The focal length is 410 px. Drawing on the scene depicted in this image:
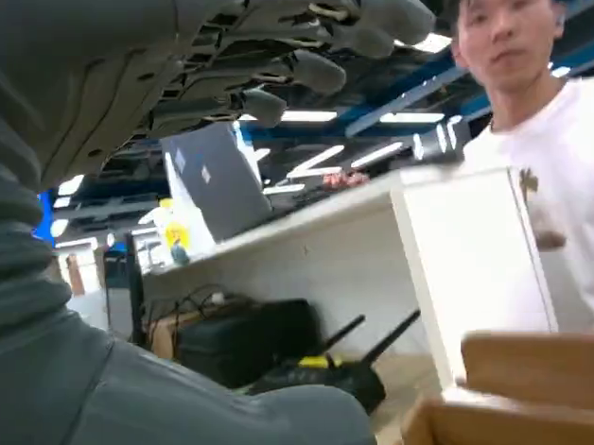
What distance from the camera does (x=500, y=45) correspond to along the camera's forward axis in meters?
0.604

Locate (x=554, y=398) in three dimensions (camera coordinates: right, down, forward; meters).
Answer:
(0.111, 0.076, 0.166)

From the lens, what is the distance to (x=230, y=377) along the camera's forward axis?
27.61 inches

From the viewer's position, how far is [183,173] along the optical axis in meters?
0.754

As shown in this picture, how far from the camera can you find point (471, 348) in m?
0.197

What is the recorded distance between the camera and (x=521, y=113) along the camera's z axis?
0.678 m

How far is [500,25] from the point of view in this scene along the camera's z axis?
0.586 meters

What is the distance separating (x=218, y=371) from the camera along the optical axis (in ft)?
2.320

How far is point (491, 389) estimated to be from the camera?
18.8cm

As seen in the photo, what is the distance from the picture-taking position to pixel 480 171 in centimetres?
44.8
